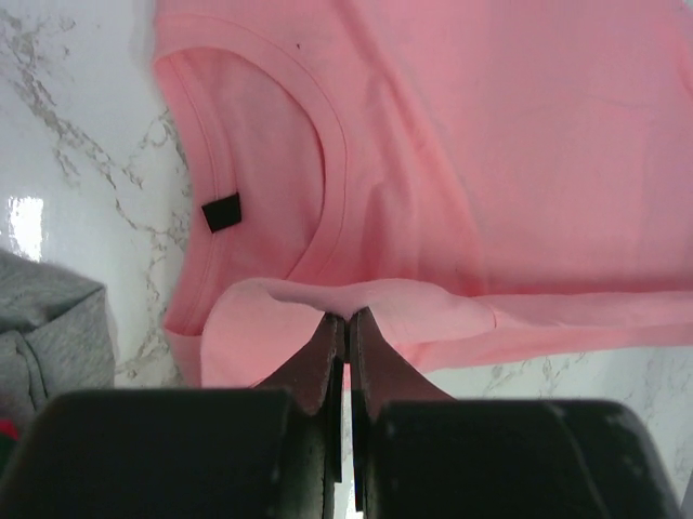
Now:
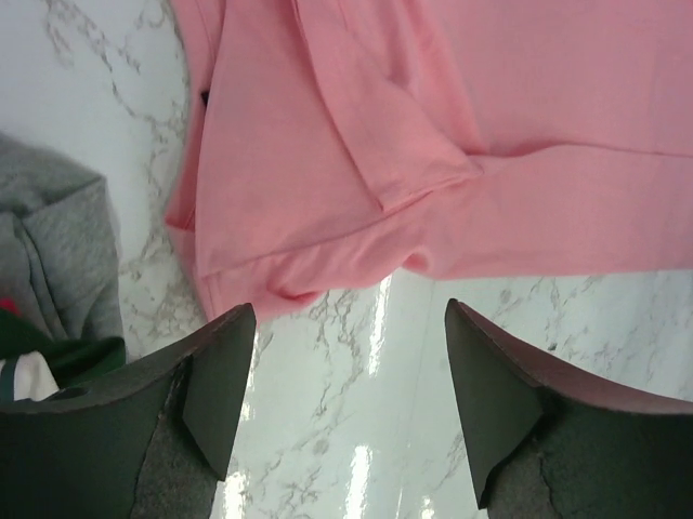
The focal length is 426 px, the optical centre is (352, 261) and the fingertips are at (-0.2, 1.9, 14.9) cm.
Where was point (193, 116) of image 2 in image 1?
[193, 226]
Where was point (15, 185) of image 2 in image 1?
[20, 304]
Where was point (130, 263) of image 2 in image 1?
[126, 363]
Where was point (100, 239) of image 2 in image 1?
[98, 348]
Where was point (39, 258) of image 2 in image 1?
[39, 369]
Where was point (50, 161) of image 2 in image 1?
[53, 277]
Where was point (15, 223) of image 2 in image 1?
[18, 340]
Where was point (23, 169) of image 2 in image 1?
[28, 288]
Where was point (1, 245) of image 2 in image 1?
[3, 363]
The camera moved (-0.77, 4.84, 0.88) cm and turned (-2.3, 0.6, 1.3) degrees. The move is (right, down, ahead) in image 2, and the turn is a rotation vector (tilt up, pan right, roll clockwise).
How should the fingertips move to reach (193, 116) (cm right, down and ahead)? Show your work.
Same point in image 1: (193, 226)
Lens distortion: small
With the camera's turn undone = (193, 226) rotated by (2.3, -0.6, -1.3) degrees = (186, 212)
Disparity in y = 212 - 116 = 96 px
Pixels from centre = 212 - 261 = -49 px
Depth = (focal length * move down - pixels from centre * move ahead) / disparity = (426 * 4.84 - (-49) * 0.88) / 96 = (2061.84 - (-43.12)) / 96 = 2104.96 / 96 = 21.9 cm
Right of the camera = (x - centre x) * depth / focal length = (193 - 352) * 21.9 / 426 = -8.2 cm
Down from the camera = (y - centre y) * depth / focal length = (116 - 261) * 21.9 / 426 = -7.5 cm
Offset = (right, down, depth) - fingertips = (-8.2, -7.5, 21.9) - (-0.2, 1.9, 14.9) = (-8.0, -9.4, 7.0) cm
Is that point where the fingertips would close? no
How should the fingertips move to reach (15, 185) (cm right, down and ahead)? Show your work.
Same point in image 1: (20, 304)
Lens distortion: small
With the camera's turn undone = (20, 304) rotated by (2.3, -0.6, -1.3) degrees = (15, 295)
Disparity in y = 295 - 185 = 110 px
Pixels from centre = 295 - 261 = 34 px
Depth = (focal length * move down - pixels from centre * move ahead) / disparity = (426 * 4.84 - 34 * 0.88) / 110 = (2061.84 - 29.92) / 110 = 2031.92 / 110 = 18.5 cm
Right of the camera ≈ -14.9 cm
Down from the camera ≈ -3.3 cm
Offset = (right, down, depth) - fingertips = (-14.9, -3.3, 18.5) - (-0.2, 1.9, 14.9) = (-14.7, -5.2, 3.6) cm
Is that point where the fingertips would close? no
